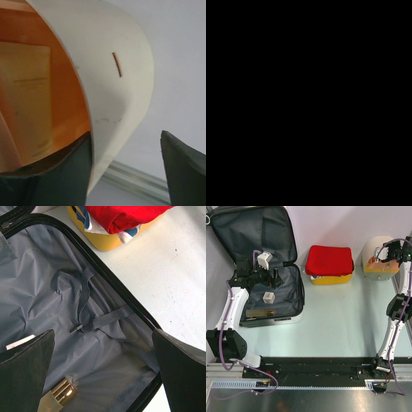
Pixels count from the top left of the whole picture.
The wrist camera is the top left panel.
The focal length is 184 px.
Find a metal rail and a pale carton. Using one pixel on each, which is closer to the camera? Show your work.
Metal rail: at (140, 183), depth ≈ 32.9 cm
Pale carton: at (21, 98), depth ≈ 15.2 cm
Comparison: 15.2 < 32.9
Answer: pale carton
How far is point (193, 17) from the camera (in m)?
0.20
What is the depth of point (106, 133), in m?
0.15
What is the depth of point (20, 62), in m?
0.15
